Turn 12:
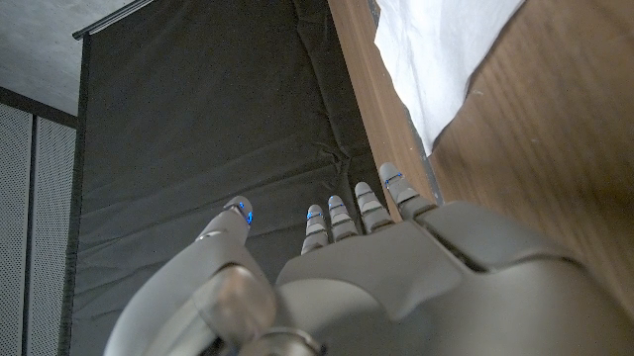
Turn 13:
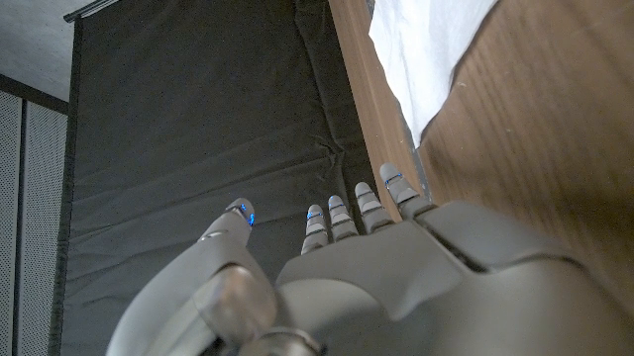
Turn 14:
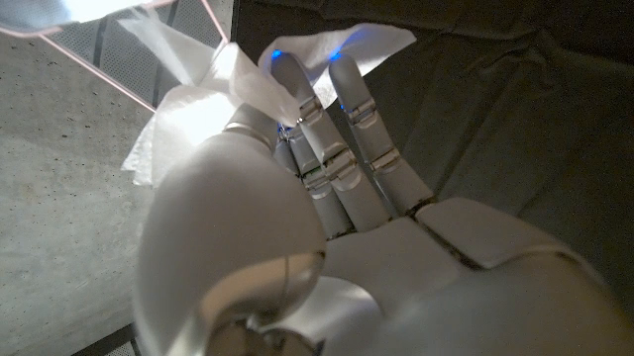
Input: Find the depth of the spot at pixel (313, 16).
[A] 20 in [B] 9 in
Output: A
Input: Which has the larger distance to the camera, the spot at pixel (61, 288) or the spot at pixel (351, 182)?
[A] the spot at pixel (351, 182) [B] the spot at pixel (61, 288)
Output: B
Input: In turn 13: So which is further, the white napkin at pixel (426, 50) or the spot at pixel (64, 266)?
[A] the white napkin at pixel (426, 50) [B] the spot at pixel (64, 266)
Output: B
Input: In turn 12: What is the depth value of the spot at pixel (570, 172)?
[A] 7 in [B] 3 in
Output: B
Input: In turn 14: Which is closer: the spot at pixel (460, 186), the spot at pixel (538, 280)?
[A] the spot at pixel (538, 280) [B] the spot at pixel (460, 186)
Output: A
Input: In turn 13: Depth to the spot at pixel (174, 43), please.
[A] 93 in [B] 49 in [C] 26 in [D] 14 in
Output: C
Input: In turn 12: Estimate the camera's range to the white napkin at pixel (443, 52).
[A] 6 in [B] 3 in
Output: A
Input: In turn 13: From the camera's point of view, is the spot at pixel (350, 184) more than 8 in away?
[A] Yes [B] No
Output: A
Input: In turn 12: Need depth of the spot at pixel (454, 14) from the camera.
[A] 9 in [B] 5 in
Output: B
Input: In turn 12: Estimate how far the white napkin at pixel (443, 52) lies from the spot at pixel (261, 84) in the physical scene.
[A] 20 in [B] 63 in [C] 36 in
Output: A
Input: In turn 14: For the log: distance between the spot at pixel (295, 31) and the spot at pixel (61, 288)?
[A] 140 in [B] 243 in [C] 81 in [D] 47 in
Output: D
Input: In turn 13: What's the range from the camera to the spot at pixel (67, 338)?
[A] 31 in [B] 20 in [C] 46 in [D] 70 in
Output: B
